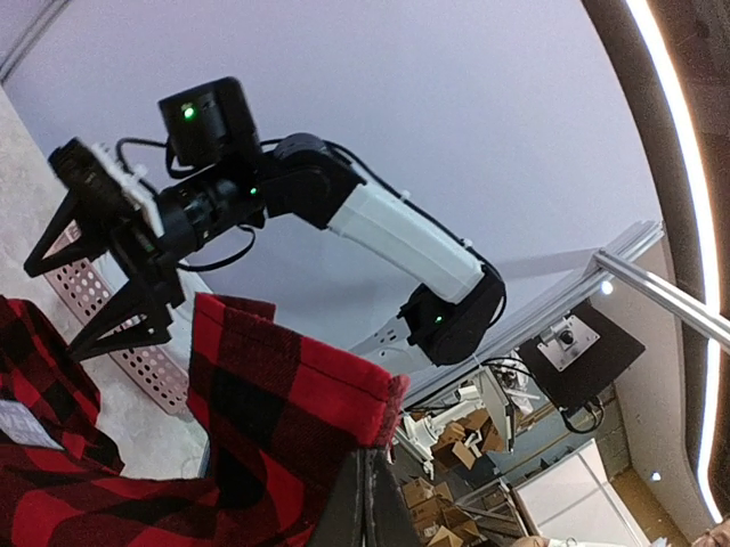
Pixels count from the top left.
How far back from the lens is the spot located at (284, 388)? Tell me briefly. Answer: Depth: 12 centimeters.
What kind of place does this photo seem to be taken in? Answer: A robotics lab or workshop
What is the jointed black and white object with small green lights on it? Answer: It is a robot arm with a black gripper at its end.
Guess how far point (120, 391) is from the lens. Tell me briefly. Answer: Point (120, 391) sits about 41 centimeters away.
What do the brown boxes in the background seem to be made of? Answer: They seem to be made of cardboard.
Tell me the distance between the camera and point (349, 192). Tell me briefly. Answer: It's roughly 32 centimeters from the lens.
